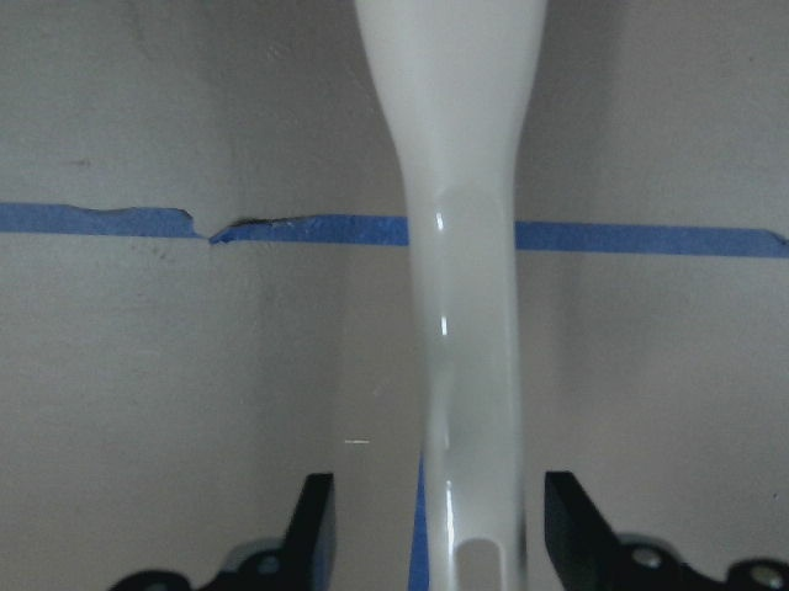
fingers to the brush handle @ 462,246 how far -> 8.2 centimetres.
